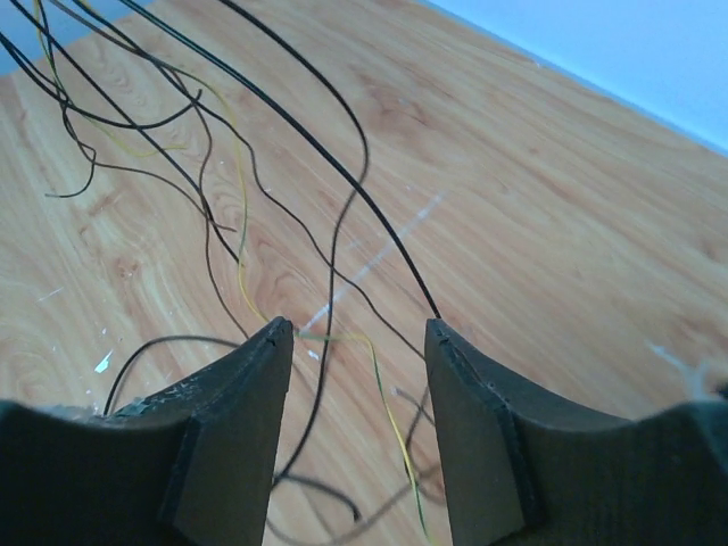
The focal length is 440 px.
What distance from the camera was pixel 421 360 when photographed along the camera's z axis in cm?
29.8

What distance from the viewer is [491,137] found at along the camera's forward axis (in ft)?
1.30

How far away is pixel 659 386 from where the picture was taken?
26.9cm

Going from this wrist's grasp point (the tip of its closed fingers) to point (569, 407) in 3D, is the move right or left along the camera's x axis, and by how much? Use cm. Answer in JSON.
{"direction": "right", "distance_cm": 4.2}

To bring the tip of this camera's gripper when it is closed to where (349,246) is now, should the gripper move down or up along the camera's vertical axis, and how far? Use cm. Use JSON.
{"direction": "up", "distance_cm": 3.9}

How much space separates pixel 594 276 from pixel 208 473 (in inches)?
12.17

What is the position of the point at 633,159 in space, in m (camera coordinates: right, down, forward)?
(0.225, -0.091, 0.362)

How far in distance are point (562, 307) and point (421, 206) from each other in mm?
134

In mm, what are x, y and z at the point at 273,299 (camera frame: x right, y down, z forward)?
(-66, 22, 337)

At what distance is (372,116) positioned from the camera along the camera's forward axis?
1.414 feet

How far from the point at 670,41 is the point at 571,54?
9.4cm

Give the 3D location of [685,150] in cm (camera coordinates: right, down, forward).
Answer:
(26.7, -9.8, 36.0)

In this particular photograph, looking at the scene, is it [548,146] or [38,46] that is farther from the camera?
[38,46]

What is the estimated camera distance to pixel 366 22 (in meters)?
0.52

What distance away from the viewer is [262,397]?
0.344ft

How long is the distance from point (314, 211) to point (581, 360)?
23.2cm

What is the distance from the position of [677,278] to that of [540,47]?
289mm

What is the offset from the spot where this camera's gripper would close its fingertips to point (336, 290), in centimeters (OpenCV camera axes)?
(-1.2, -0.4, 18.5)

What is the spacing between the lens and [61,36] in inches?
23.55

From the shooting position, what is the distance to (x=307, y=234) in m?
0.36

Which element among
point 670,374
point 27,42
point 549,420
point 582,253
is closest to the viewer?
point 549,420

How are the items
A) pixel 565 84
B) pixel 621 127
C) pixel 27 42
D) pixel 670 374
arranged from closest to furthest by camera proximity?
1. pixel 670 374
2. pixel 621 127
3. pixel 565 84
4. pixel 27 42

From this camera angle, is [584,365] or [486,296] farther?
[486,296]

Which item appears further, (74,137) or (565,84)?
(74,137)

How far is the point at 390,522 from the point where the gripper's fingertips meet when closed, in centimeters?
16.2

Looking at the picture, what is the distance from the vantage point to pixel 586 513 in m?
0.05

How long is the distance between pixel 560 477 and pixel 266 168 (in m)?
0.40
